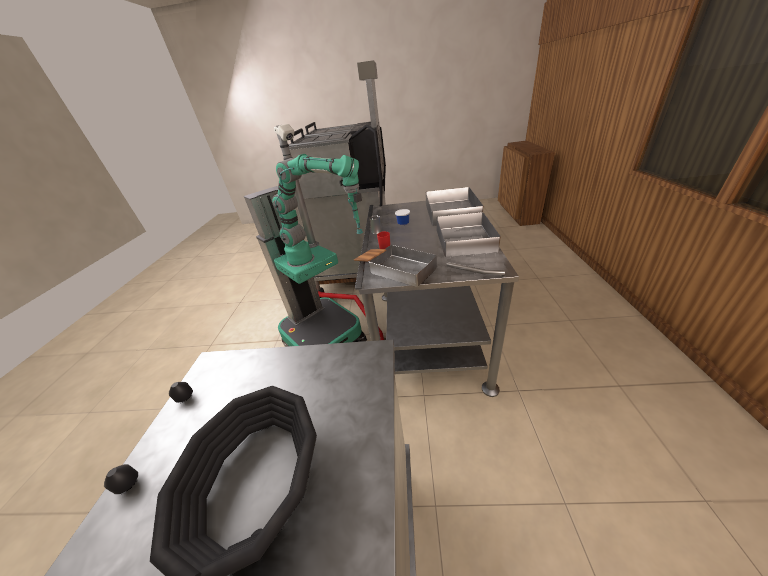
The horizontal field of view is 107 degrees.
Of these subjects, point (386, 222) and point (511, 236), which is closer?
point (386, 222)

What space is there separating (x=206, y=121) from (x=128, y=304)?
2.700m

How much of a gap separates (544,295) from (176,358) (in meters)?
3.221

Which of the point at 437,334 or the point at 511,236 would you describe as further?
the point at 511,236

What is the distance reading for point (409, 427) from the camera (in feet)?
5.615

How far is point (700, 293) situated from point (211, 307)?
13.028ft

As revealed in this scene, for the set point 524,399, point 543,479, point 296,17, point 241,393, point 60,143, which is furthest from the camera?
point 60,143

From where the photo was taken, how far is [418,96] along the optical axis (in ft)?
12.593

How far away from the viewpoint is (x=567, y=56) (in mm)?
2952

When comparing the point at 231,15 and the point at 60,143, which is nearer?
the point at 231,15

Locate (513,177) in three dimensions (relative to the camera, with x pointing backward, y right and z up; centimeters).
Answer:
(-361.6, 163.3, 139.3)

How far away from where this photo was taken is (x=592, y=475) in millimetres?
1411

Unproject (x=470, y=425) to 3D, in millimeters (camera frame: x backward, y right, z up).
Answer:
(-1679, 507, -805)

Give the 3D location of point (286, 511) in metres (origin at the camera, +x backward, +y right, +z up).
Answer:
(-0.522, -0.177, -0.407)

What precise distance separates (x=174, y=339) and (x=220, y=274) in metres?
1.128

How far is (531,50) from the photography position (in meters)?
3.541

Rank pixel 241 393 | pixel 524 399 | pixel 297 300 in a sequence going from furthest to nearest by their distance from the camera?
pixel 297 300
pixel 524 399
pixel 241 393

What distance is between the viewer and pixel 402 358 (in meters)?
1.876

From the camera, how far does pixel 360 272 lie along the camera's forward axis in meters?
1.464

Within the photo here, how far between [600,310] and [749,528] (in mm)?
1404

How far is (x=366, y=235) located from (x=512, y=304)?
4.849 ft

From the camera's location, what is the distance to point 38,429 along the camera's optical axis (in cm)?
200.2

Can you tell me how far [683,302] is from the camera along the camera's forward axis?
192.1 cm
